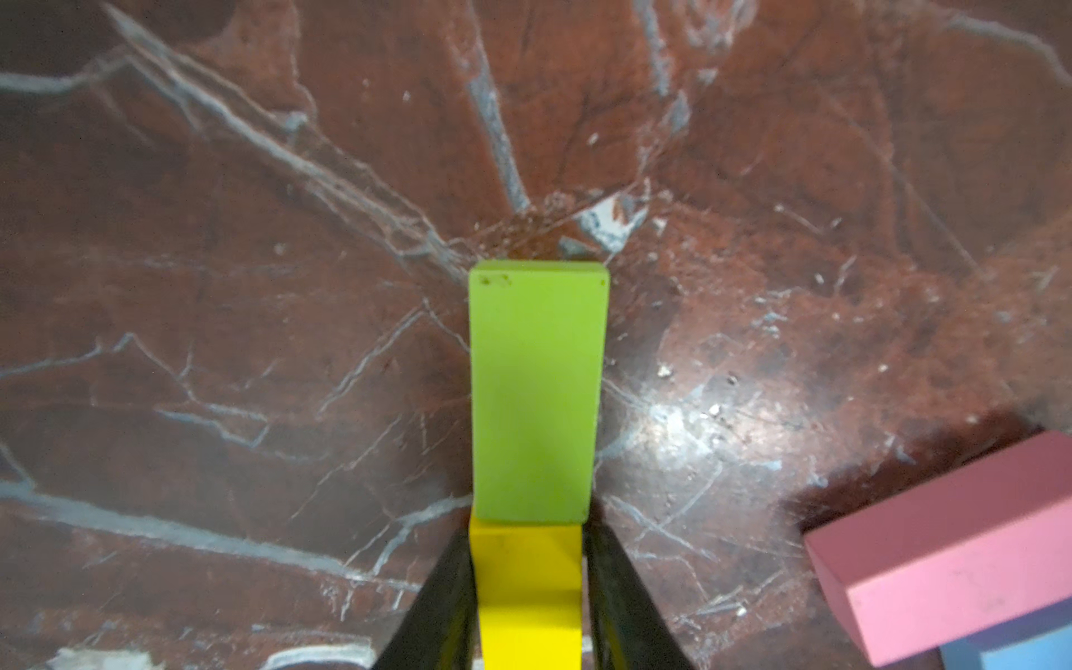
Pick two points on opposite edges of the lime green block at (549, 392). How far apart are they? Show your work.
True size ≈ 2.4 cm
Edges: (472, 390), (599, 394)
Size in pixels = √((599 − 472)² + (394 − 390)²) = 127 px
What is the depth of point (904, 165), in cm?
7.1
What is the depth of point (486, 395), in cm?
7.0
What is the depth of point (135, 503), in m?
0.093
